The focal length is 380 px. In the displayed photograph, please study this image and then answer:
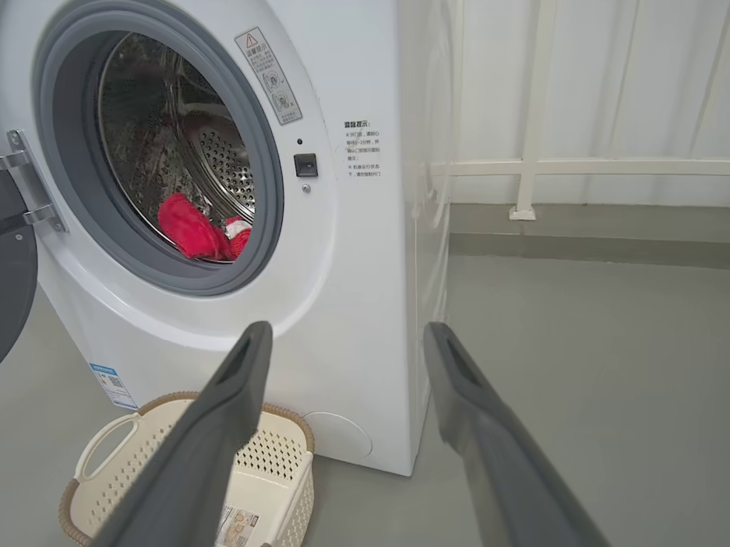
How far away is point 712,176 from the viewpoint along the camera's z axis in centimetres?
109.0

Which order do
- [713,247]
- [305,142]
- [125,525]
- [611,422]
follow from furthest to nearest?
[713,247]
[611,422]
[305,142]
[125,525]

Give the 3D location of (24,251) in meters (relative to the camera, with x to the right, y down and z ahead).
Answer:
(-0.442, -0.030, 0.456)

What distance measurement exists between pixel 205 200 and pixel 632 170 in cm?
107.8

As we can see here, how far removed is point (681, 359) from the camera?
0.708 meters

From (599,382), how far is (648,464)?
0.168 m

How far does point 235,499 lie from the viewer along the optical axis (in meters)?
0.518

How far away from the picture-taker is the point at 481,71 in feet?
3.505

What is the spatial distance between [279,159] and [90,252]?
338 mm

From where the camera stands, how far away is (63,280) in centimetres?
52.3

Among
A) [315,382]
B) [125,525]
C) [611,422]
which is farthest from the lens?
[611,422]

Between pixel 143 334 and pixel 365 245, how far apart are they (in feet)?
1.249

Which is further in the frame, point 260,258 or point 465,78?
point 465,78

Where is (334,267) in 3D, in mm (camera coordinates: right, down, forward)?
(-31, -6, 381)

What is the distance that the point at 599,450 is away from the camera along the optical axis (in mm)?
560

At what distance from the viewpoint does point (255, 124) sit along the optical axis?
35.1 cm

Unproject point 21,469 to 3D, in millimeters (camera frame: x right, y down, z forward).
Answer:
(-616, 350, 593)

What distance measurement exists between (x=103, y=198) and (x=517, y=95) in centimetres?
101.8

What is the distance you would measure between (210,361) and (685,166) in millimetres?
1227

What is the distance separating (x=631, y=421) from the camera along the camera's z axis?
60.1 cm

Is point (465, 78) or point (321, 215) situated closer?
point (321, 215)

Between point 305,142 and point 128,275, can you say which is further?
point 128,275

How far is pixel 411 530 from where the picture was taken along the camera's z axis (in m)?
0.474
